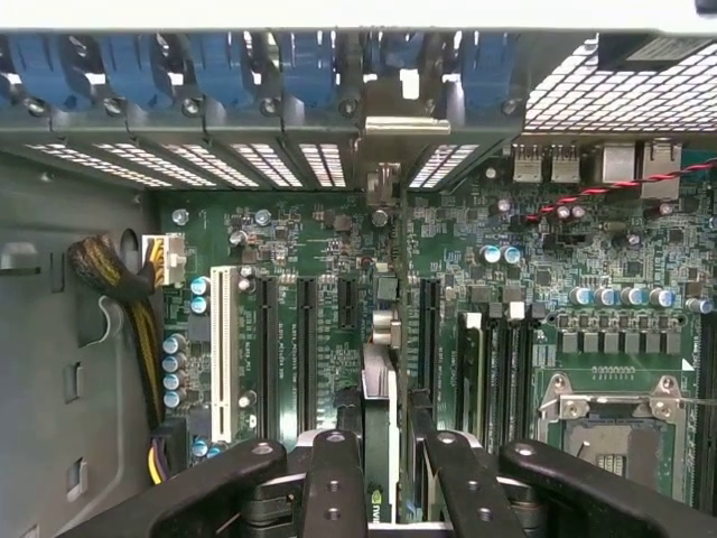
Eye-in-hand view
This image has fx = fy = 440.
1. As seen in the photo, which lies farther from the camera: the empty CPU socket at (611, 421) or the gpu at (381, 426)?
the empty CPU socket
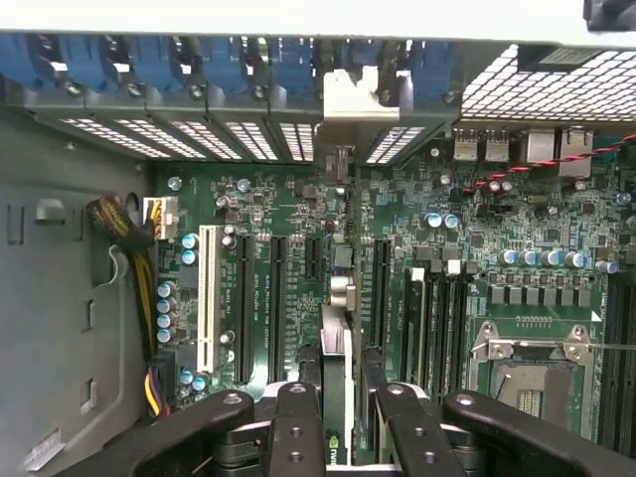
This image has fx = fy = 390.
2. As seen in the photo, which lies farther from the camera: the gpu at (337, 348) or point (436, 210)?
point (436, 210)
